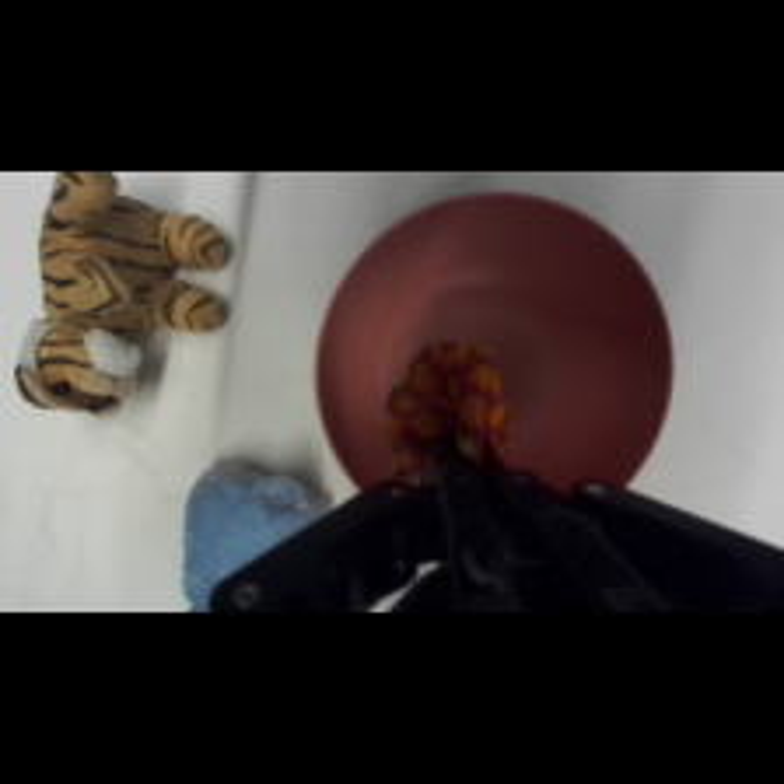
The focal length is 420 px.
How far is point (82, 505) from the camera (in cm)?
28.4
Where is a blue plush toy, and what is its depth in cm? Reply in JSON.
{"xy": [236, 516], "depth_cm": 22.5}
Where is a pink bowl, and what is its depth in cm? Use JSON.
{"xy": [575, 330], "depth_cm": 23.9}
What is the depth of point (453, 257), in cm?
23.8
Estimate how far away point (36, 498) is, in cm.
28.5
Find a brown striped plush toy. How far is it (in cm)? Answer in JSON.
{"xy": [110, 264], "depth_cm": 20.3}
